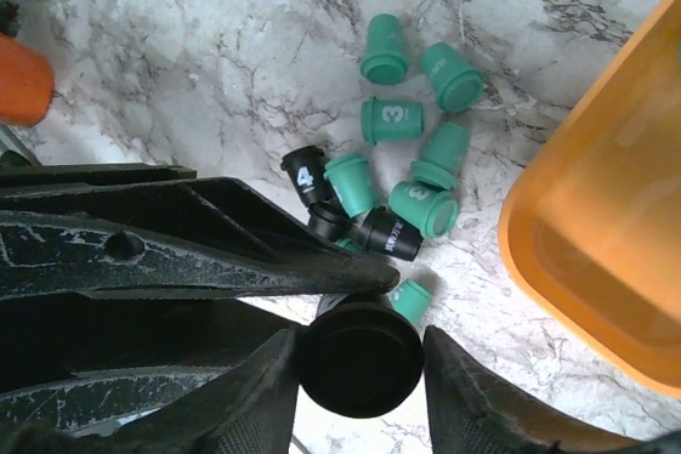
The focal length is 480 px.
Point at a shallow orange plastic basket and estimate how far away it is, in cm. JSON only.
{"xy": [626, 226], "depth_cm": 31.2}
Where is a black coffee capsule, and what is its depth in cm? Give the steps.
Pixel: (306, 163)
Opposite edges: (298, 150), (317, 201)
Span in pixels = sqrt((317 - 298)**2 + (201 - 150)**2) = 54 px
Actual span ~ 4.1 cm
Depth = focal length * actual span / span in pixels = 480 * 4.1 / 54 = 36.4 cm
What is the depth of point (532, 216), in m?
0.327
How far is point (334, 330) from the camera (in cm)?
12.9
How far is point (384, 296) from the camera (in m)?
0.152
